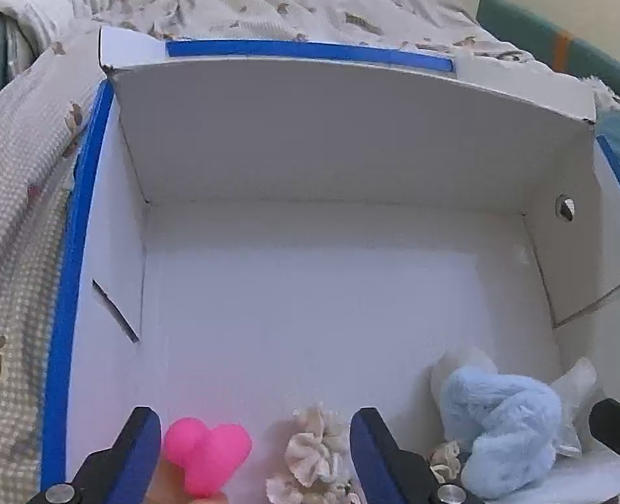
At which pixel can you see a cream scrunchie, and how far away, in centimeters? (311, 461), 19.5 centimeters
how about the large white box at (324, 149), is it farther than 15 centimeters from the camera yep
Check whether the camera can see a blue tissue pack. nope
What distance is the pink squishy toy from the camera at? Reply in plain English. Relative to the camera, the pink squishy toy sits at a depth of 17.6 centimeters.
